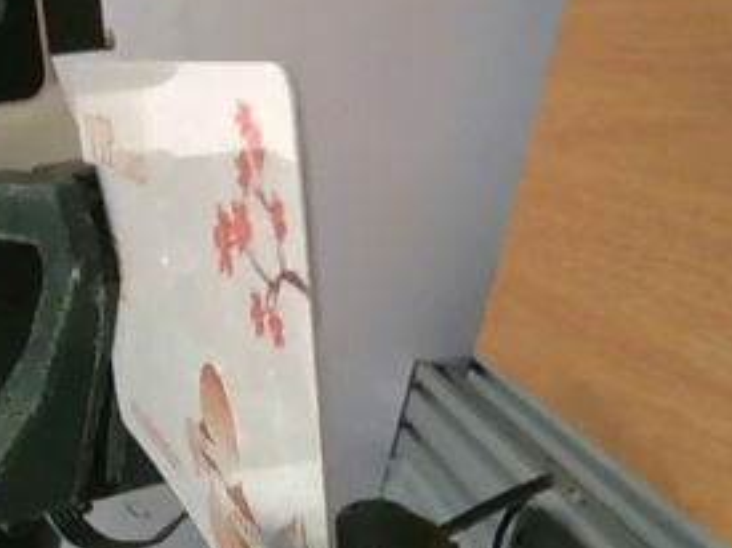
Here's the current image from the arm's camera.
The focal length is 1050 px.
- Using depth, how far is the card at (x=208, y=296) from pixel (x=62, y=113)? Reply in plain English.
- I'd say 13.4 cm.
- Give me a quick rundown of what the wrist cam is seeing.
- A pale card or sheet with rounded corners and printed artwork is up close, right beside a dark gripper part on the left. Behind it there's a plain grey surface, a wood-grain panel on the right and a grey metal profile lower down. A few dark cables or fittings show along the bottom edge.
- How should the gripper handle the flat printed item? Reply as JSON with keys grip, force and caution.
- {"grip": "pinch across the thin faces, near an edge", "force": "low", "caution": "avoid bending or creasing it"}
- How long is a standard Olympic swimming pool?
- 50 metres
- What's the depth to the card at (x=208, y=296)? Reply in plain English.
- 10.4 cm from the camera.
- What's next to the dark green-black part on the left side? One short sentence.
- A pale printed card is right next to it.
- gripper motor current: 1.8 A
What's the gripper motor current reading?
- 1.8 A
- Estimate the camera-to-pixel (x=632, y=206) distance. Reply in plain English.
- The camera is 52.7 cm from pixel (x=632, y=206).
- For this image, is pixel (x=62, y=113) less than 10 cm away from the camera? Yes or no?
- no
